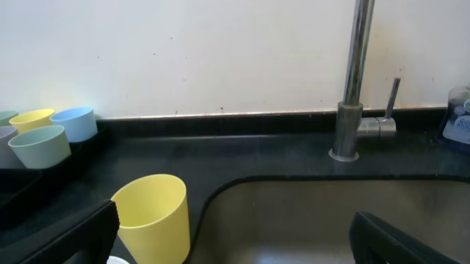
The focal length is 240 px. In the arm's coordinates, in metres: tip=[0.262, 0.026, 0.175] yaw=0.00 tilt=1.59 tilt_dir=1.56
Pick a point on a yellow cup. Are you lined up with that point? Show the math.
Yellow cup: pixel (150, 202)
Going straight down, the gripper lands: below the image
Error right in the image ≈ -0.108 m
Error up in the image ≈ 0.128 m
Image right, in the arm's axes = (cos(yaw), sin(yaw)) = (cos(0.00), sin(0.00)) = (1.000, 0.000)
Image up, in the arm's axes = (-sin(yaw), cos(yaw)) = (0.000, 1.000)
Move = error right * image right + error up * image up = -0.108 * (1.000, 0.000) + 0.128 * (0.000, 1.000) = (-0.108, 0.128) m
Target = tip + move = (0.262, 0.026) + (-0.108, 0.128) = (0.154, 0.154) m
Length of the move = sqrt((-0.108)^2 + 0.128^2) = 0.167 m
Lined up (within 0.02 m)? 0.167 >= 0.02, so no
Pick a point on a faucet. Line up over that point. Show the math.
Faucet: pixel (355, 127)
Going straight down, the gripper lands: below the image
Error right in the image ≈ 0.174 m
Error up in the image ≈ 0.268 m
Image right, in the arm's axes = (cos(yaw), sin(yaw)) = (cos(0.00), sin(0.00)) = (1.000, 0.000)
Image up, in the arm's axes = (-sin(yaw), cos(yaw)) = (0.000, 1.000)
Move = error right * image right + error up * image up = 0.174 * (1.000, 0.000) + 0.268 * (0.000, 1.000) = (0.174, 0.268) m
Target = tip + move = (0.262, 0.026) + (0.174, 0.268) = (0.436, 0.294) m
Length of the move = sqrt(0.174^2 + 0.268^2) = 0.320 m
Lined up before moving (within 0.02 m)? 0.320 >= 0.02, so no
